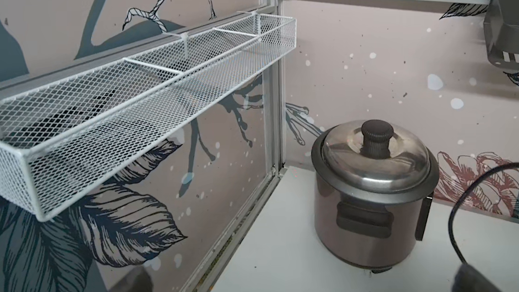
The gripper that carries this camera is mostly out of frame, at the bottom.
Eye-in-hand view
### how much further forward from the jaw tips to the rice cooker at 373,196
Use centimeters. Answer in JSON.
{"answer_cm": 27.0}

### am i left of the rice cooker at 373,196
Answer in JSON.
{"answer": true}

